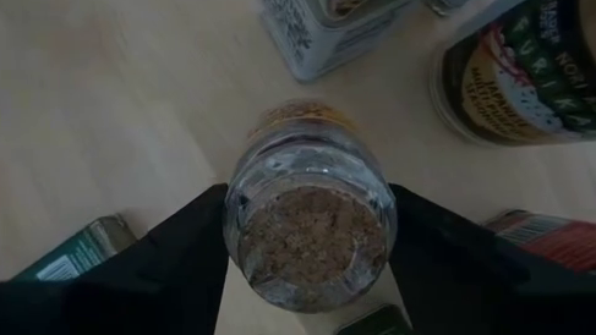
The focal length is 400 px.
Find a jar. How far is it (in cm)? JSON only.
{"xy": [310, 202], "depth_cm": 7.9}
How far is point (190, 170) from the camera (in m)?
0.318
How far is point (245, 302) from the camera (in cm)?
31.0
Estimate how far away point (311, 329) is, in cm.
31.0
